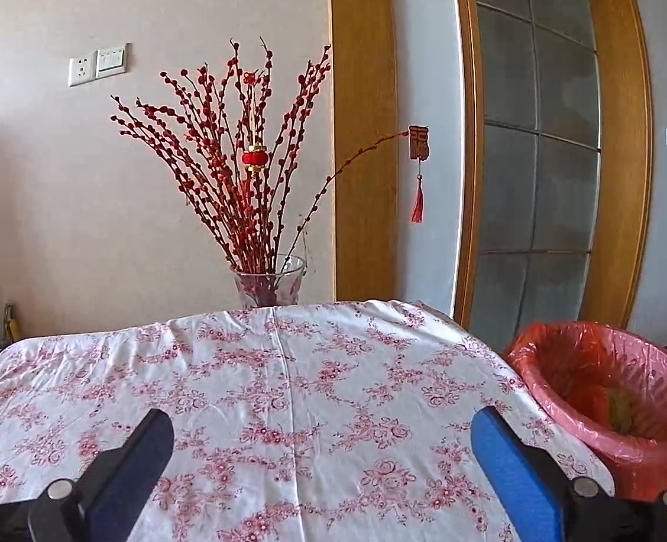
What distance is there between the point at [589, 107] and the floral tablecloth at [265, 386]?
Answer:
Straight line: 179.5 cm.
Do you think the floral tablecloth at [265, 386] or the point at [589, 107] is closer to the camera?
Answer:
Pretty sure it's the floral tablecloth at [265, 386].
Can you see whether the point at [615, 282] or the point at [235, 416] is farther from the camera?
Answer:
My answer is the point at [615, 282].
How far back from the lens is the point at [38, 208]?
Answer:
73.1 cm or so.
Which is the more distant of the point at [595, 412] and the point at [232, 117]?
Answer:
The point at [232, 117] is farther.
I need the actual distance from the point at [615, 282] to the point at [38, 208], not the on-screen one.
Answer:
That's roughly 216.7 cm.
